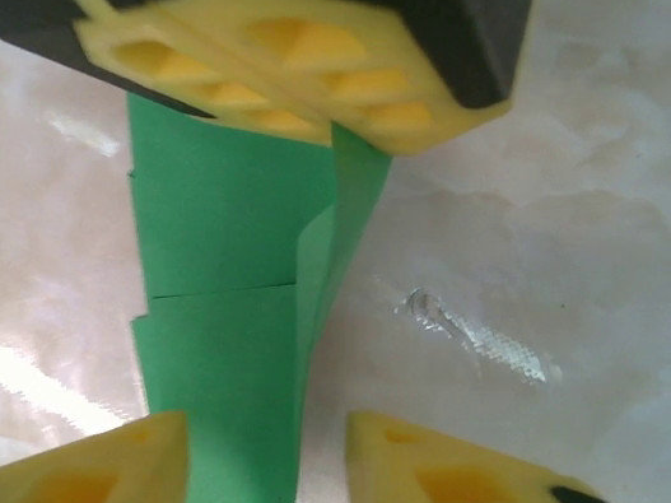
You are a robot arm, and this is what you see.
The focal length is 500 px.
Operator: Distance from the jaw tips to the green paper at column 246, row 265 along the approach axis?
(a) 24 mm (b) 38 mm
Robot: (b)
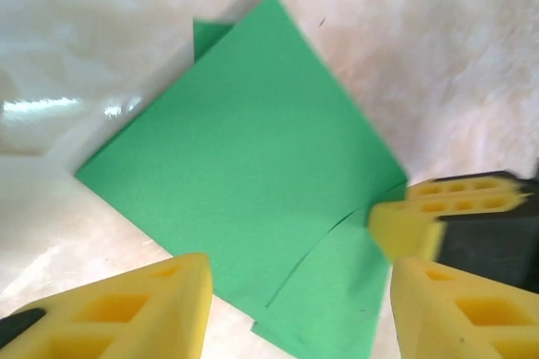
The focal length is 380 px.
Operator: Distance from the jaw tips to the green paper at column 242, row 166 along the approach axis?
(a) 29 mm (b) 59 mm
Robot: (b)
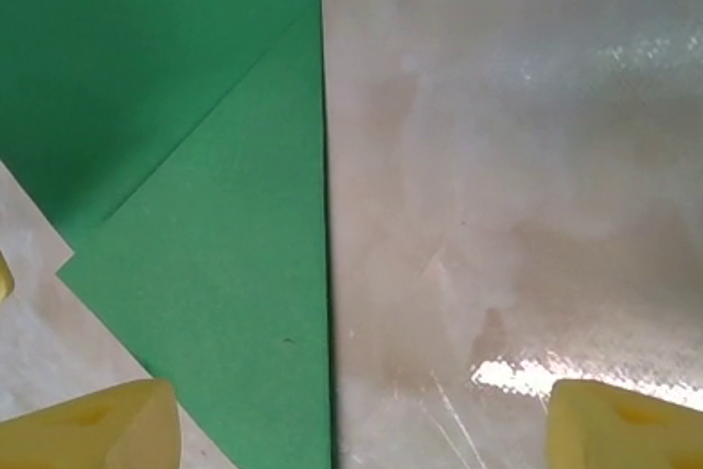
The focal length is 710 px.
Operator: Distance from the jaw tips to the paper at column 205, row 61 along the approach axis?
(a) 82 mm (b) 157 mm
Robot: (a)
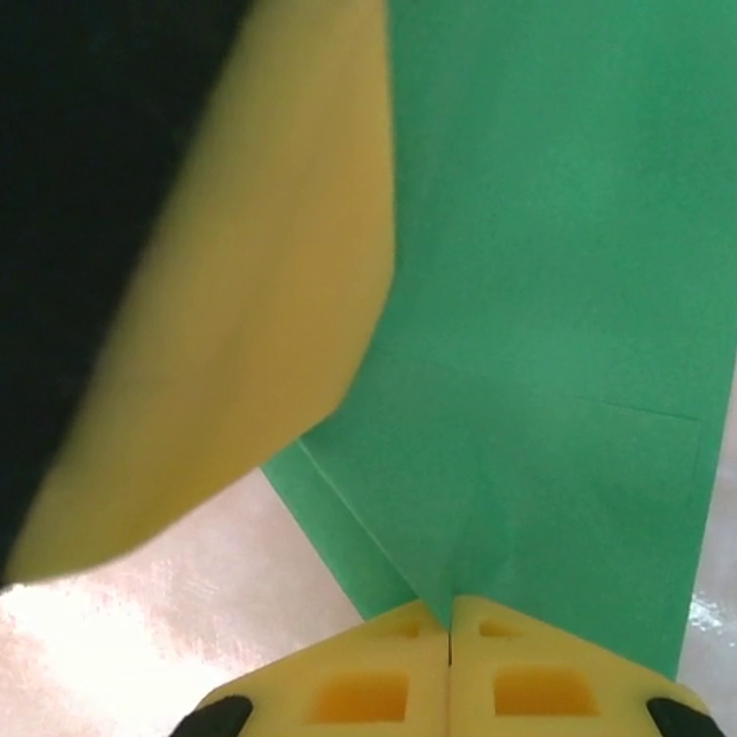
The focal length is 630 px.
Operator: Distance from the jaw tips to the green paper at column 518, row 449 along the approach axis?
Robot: 23 mm
